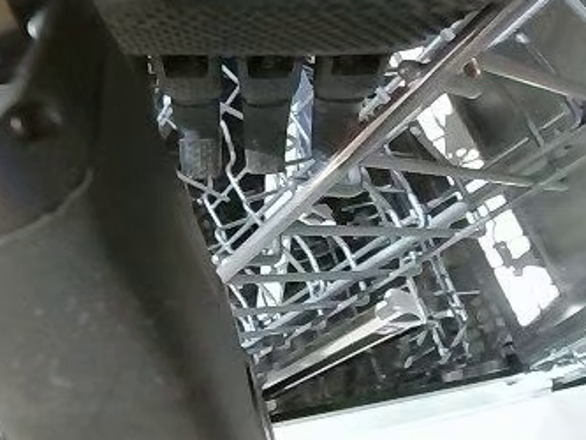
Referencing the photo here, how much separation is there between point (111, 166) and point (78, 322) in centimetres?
1.6

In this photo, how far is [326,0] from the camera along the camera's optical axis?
0.064 meters

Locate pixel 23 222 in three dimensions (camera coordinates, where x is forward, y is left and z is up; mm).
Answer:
(43, 23, 0)

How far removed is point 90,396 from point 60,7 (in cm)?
3.8

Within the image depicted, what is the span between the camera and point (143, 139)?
0.053 m

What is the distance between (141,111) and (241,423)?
44 mm

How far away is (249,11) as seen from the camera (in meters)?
0.067

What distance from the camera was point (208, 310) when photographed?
0.204 ft

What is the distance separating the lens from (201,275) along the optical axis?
6.2cm

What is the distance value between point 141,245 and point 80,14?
0.022m

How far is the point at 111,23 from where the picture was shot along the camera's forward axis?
0.220ft

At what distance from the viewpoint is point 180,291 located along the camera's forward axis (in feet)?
0.187

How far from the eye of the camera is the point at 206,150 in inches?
5.60

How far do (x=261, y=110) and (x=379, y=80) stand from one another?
2.9 cm

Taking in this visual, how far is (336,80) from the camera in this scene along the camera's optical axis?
0.117 metres

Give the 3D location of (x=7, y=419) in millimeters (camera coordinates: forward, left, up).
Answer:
(55, 32, -22)

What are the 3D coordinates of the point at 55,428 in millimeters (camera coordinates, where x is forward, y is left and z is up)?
(55, 27, -23)
